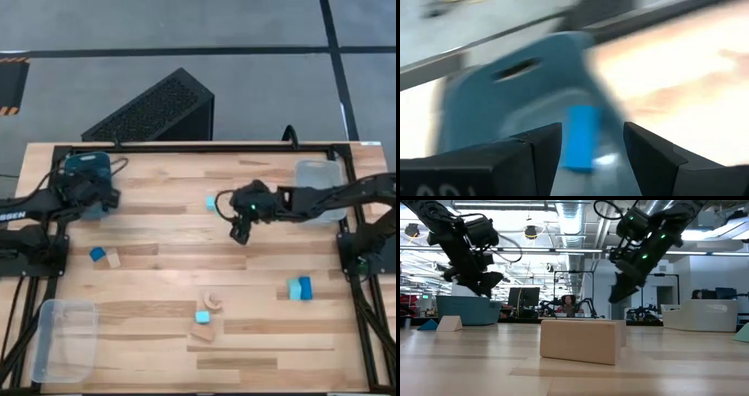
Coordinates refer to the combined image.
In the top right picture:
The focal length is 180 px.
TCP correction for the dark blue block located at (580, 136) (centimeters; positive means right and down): -0.6, 4.0
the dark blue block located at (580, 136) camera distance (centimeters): 17.8
